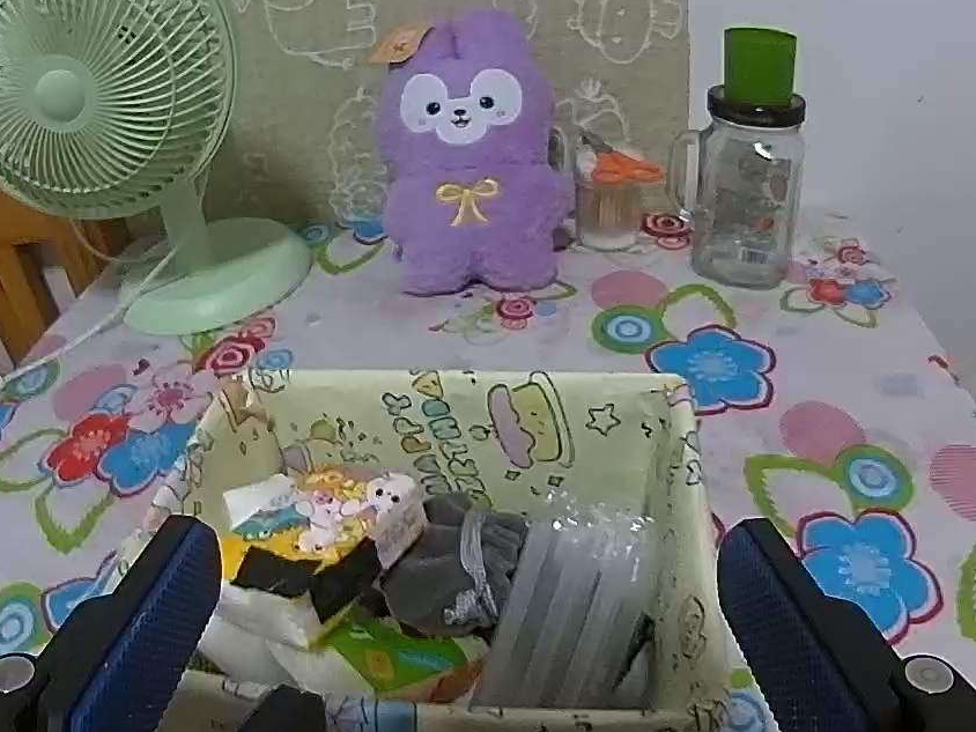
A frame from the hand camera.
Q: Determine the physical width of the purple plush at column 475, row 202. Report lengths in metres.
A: 0.12 meters
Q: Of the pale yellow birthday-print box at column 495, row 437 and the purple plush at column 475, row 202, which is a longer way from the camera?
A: The purple plush
